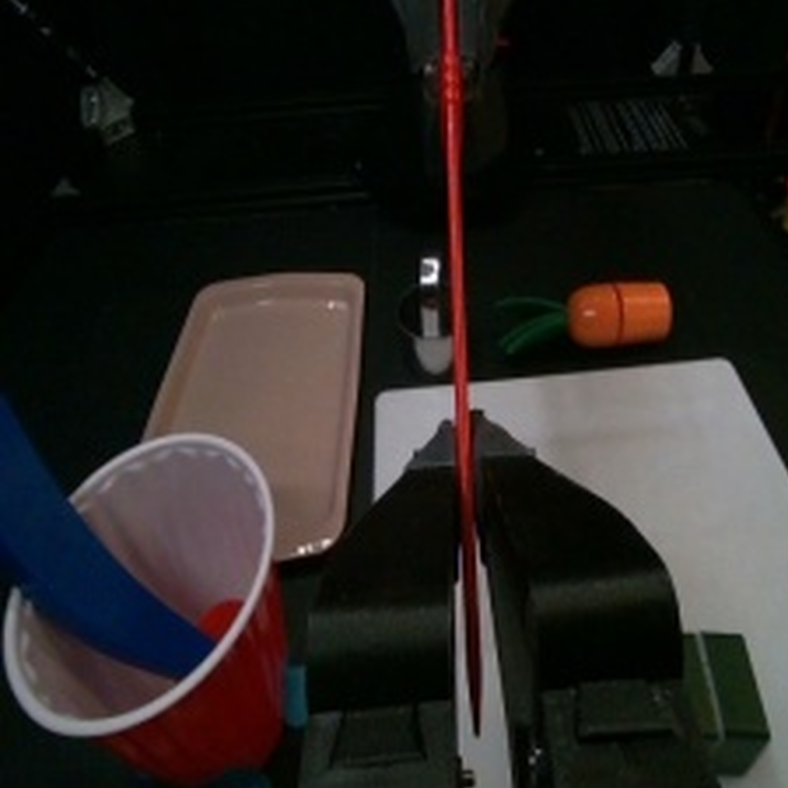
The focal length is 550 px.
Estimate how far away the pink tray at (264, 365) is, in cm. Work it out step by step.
Actual size ≈ 14.1 cm
Edges: (157, 404), (352, 419)
Apparent size = √((352 − 157)² + (419 − 404)²) = 196 px
Distance from the camera = focal length × actual size ÷ apparent size = 550 × 14.1 ÷ 196 = 39.6 cm
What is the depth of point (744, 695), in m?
0.231
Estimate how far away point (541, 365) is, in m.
0.416
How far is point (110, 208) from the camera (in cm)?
54.1
